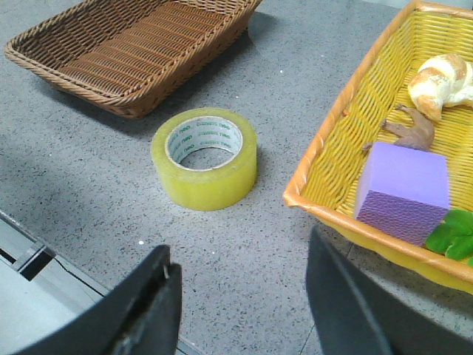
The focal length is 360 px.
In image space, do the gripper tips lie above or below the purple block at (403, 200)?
Below

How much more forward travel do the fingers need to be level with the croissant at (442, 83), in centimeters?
32.6 centimeters

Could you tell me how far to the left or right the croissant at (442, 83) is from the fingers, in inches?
Right 9.0 inches

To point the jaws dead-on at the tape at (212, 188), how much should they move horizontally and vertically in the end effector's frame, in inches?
Left 1.0 inches, down 2.8 inches

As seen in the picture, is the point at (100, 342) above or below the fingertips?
Below

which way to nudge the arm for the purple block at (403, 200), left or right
Right

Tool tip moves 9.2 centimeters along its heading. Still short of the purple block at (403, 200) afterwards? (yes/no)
Yes

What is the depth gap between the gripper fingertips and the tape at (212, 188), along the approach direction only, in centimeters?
22.7 centimeters

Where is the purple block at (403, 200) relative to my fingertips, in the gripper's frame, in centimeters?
Right 12.8 centimeters, down 5.3 centimeters, forward 16.3 centimeters

